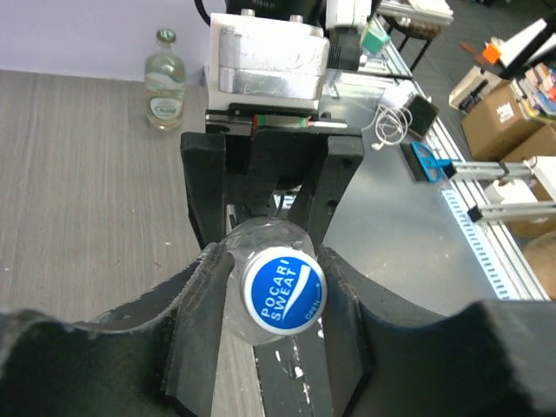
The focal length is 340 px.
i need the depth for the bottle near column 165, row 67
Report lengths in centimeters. 50.9 cm
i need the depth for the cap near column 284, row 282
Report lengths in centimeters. 11.6 cm
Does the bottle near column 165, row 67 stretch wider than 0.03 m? yes
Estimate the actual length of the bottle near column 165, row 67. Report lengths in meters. 0.165 m
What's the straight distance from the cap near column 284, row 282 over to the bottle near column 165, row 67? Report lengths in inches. 19.4 in
